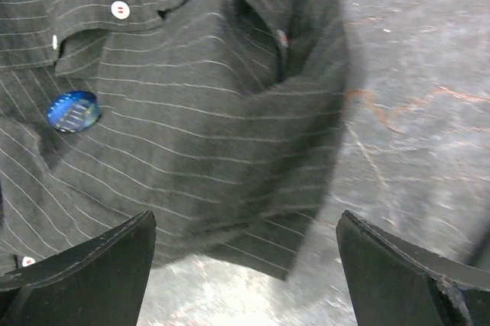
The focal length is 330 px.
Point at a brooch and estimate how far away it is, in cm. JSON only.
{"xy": [73, 111], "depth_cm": 27.3}
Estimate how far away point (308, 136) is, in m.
0.181
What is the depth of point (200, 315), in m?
0.227
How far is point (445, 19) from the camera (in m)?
0.196
